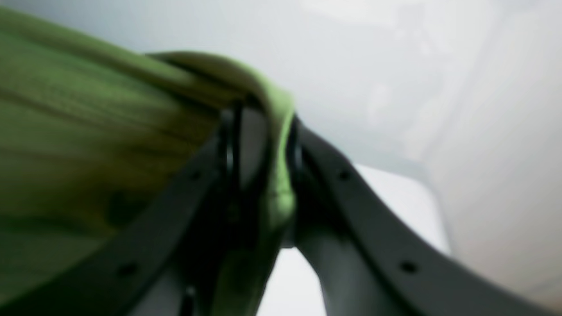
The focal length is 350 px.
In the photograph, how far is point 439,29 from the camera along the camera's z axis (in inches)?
23.29

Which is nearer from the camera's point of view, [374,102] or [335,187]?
[335,187]

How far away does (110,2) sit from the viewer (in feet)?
1.964

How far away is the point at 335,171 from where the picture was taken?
86 millimetres

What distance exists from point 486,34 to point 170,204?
2.206 ft

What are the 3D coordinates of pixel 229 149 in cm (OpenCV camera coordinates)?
(-1.4, -0.2, 9.7)

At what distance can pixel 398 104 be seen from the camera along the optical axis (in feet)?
2.320

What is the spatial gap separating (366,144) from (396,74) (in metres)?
0.183

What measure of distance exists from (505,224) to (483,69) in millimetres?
508

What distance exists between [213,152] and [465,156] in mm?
817

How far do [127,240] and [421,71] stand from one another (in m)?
0.676

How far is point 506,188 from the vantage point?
2.790 feet

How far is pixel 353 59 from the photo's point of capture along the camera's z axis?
0.644 meters

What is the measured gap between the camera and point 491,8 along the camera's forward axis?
1.843ft

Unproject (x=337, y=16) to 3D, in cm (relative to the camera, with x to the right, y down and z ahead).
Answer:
(9.6, -23.9, 58.8)

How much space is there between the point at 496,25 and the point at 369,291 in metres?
0.666

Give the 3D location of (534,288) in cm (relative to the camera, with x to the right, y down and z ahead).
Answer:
(81.8, 42.2, 117.8)

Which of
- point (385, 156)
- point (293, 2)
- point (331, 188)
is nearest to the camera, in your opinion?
point (331, 188)

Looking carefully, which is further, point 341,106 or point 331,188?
point 341,106

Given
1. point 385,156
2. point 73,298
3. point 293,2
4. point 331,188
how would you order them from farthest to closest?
point 385,156 → point 293,2 → point 331,188 → point 73,298

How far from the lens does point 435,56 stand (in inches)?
24.74

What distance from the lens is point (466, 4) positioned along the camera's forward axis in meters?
0.559

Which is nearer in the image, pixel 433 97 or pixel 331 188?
pixel 331 188
